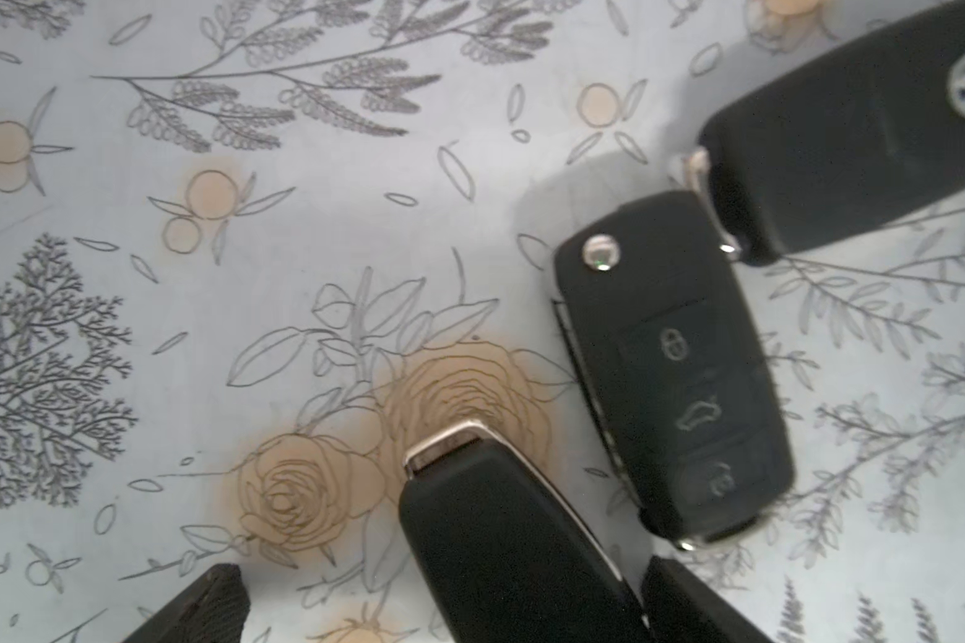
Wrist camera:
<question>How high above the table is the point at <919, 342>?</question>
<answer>0.0 inches</answer>
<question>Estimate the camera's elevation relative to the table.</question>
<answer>3.8 inches</answer>
